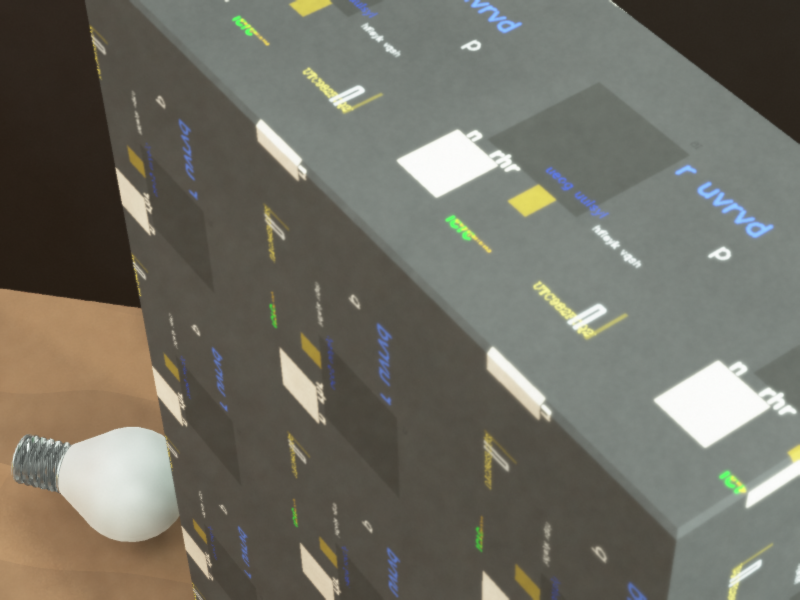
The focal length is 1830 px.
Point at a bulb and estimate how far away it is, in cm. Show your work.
Location: (106, 479)
Edges: (91, 438), (98, 531)
Size in the image = √((98 - 91)² + (531 - 438)²) = 93 px
Actual size ≈ 2.4 cm
Depth = focal length · actual size / size in the image = 1830 · 2.4 / 93 = 47.2 cm
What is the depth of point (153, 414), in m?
0.52
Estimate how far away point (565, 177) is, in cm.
25.5
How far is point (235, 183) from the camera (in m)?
0.28
